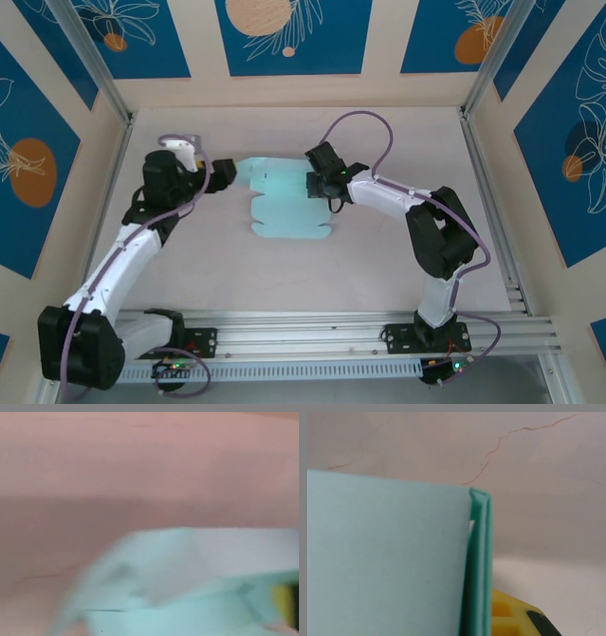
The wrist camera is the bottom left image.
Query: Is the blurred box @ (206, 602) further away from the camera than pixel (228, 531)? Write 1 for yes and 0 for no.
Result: 1
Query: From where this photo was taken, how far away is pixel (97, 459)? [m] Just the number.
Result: 0.453
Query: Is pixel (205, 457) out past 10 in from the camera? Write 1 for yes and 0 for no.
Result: 1
